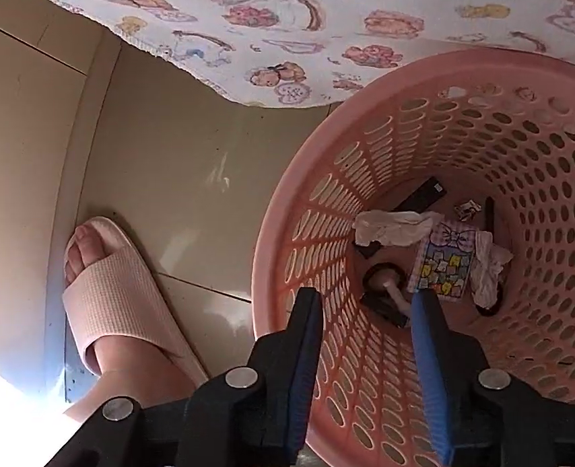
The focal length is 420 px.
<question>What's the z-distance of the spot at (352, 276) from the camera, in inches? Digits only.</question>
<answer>15</answer>
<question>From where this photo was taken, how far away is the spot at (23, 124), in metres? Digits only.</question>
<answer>0.31</answer>
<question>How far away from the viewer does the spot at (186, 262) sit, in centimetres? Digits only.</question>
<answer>42</answer>
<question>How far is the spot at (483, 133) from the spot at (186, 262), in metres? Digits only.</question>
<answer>0.31</answer>
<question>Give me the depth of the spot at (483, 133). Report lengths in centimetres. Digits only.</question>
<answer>26</answer>
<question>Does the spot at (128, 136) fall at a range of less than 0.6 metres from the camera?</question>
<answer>Yes</answer>
